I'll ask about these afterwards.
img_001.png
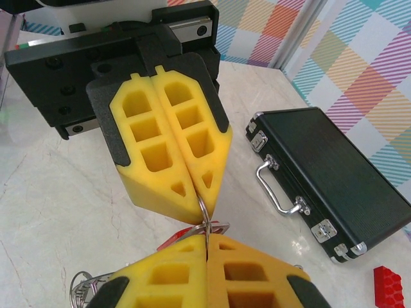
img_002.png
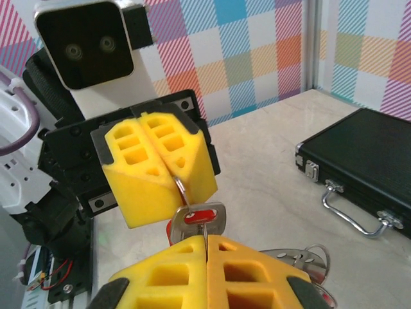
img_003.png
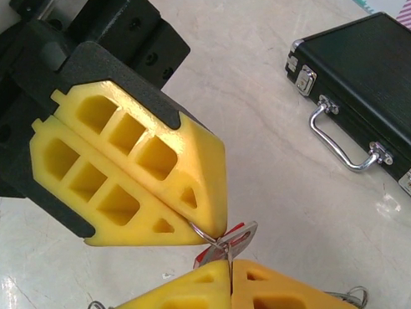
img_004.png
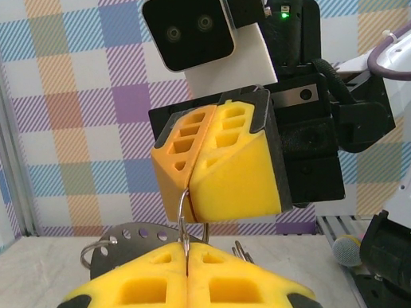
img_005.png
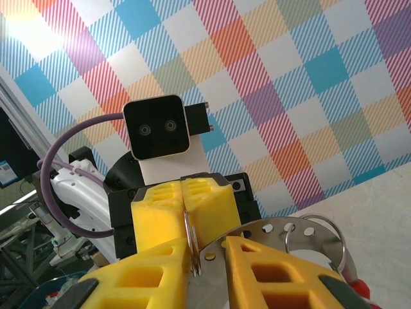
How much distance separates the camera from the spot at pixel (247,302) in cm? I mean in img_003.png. Roughly 7 centimetres from the viewpoint.
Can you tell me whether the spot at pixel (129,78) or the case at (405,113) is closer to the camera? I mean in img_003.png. The spot at pixel (129,78), by the look of it.
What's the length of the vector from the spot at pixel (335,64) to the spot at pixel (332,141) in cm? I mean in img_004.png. They're about 55 centimetres apart.
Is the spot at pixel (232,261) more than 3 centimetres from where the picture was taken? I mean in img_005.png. Yep.
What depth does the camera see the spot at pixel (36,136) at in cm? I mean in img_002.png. About 27 centimetres from the camera.
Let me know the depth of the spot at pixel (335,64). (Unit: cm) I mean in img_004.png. The spot at pixel (335,64) sits about 65 centimetres away.
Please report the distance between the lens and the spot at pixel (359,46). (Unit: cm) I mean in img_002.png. Around 65 centimetres.
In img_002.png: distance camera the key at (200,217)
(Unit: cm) Estimated at 10 centimetres.
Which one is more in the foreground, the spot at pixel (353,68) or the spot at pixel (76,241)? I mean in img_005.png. The spot at pixel (353,68), by the look of it.
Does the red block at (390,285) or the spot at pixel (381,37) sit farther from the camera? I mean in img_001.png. The spot at pixel (381,37), I'd say.
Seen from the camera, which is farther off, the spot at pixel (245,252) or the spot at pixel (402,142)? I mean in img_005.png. Farther: the spot at pixel (402,142)
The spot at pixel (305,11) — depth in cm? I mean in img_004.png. Estimated at 24 centimetres.
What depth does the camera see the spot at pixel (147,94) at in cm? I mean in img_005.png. Roughly 68 centimetres.
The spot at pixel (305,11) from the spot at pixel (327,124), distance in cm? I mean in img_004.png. It's about 12 centimetres.
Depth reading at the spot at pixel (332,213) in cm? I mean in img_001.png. About 39 centimetres from the camera.
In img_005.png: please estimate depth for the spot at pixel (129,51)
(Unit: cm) 65 centimetres.
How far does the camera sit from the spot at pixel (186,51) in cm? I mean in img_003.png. It's about 16 centimetres away.
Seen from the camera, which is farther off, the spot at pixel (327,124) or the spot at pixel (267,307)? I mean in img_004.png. The spot at pixel (327,124), it's more distant.
